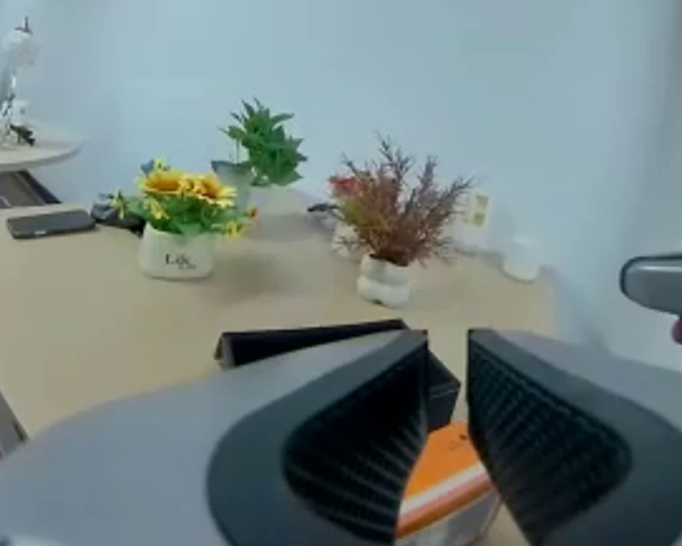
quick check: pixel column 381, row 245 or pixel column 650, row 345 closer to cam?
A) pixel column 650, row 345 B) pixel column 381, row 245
B) pixel column 381, row 245
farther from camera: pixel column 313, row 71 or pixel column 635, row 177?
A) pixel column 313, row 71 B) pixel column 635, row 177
A) pixel column 313, row 71
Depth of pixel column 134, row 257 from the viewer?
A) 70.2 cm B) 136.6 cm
A) 70.2 cm
